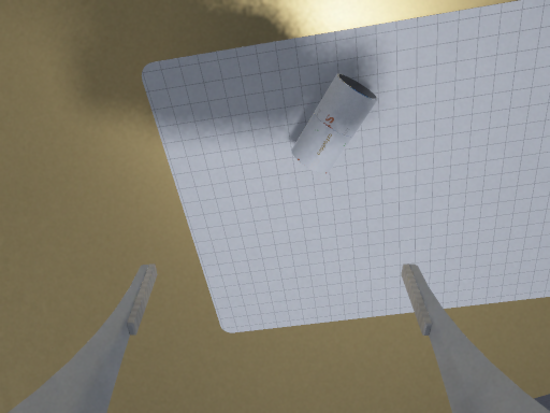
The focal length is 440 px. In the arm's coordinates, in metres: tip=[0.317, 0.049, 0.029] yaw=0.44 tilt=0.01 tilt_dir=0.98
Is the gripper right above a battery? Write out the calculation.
Battery: at (333, 124)
Going straight down, the gripper lands at: (277, 136)
Gap right in the image ≈ 0.029 m
Gap up in the image ≈ 0.017 m
Image right, in the arm's axes = (cos(yaw), sin(yaw)) = (cos(0.44), sin(0.44)) = (0.905, 0.426)
Image up, in the arm's axes = (-sin(yaw), cos(yaw)) = (-0.426, 0.905)
Move = gap right × image right + gap up × image up = 0.029 × (0.905, 0.426) + 0.017 × (-0.426, 0.905) = (0.019, 0.028) m
Target = tip + move = (0.317, 0.049) + (0.019, 0.028) = (0.336, 0.077) m
Distance to move = √(0.019² + 0.028²) = 0.034 m
Lined up (within 0.02 m)? 0.034 ≥ 0.02, so no
